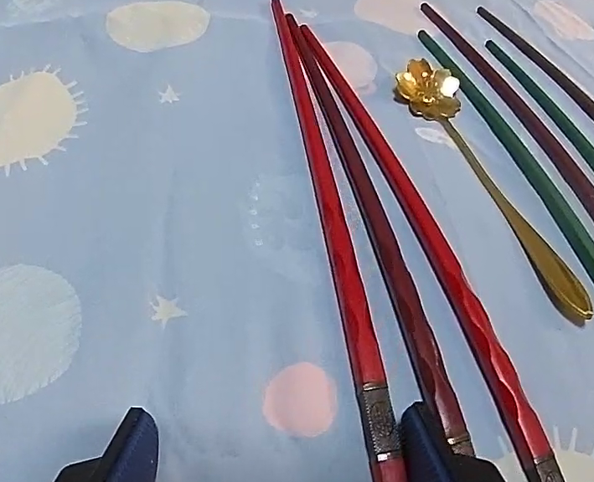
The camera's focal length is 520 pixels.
From the camera, the spot at pixel [414, 161] is more distant than the spot at pixel [166, 330] by 4.3 cm.
From the lens, the spot at pixel [210, 394] is about 12.4 cm away.
As far as I can tell, the spot at pixel [138, 245] is 15.1 cm from the camera.
In camera coordinates, the spot at pixel [452, 152] has a depth of 18.1 cm.
The distance of the spot at pixel [138, 245] from the spot at pixel [51, 378] is about 4.8 cm.
The distance from the camera to the spot at pixel [51, 378] is 12.3 cm.
The distance between the lens and the spot at pixel [282, 306] is 14.0 cm.
The real-world distance between the spot at pixel [166, 330] and the spot at pixel [210, 394] is approximately 2.2 cm.
